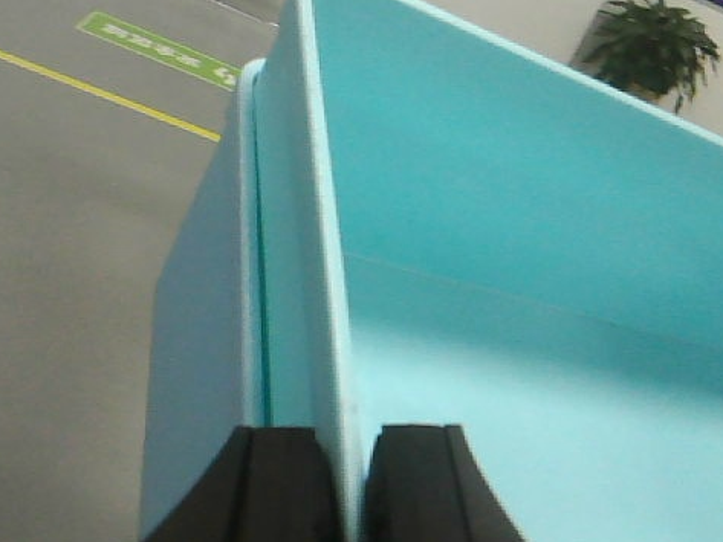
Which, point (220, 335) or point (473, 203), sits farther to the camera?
point (473, 203)

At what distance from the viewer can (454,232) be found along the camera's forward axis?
10.26 inches

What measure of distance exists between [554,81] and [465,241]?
66 mm

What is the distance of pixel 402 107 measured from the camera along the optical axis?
0.780ft

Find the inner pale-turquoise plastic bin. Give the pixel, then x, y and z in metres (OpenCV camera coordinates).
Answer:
(551,385), at (0.070, 0.042, 0.285)

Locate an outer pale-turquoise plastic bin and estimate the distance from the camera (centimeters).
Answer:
[193,368], 18.0 centimeters

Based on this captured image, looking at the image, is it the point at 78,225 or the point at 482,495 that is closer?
the point at 482,495

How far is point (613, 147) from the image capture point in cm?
24.4

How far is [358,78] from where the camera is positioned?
9.38 inches

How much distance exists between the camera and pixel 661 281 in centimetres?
30.7

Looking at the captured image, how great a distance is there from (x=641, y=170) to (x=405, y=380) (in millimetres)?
104

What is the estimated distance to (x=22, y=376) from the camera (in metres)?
1.390

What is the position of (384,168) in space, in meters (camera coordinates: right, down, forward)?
(0.007, -0.033, 0.240)

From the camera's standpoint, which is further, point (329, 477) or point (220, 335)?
point (220, 335)

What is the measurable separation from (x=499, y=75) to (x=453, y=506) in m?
0.166

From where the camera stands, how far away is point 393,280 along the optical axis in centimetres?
27.2

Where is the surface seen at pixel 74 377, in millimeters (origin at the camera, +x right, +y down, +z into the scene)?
(-547, 204, 1438)

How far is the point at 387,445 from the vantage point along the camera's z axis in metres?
0.109

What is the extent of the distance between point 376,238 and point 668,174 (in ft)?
0.334
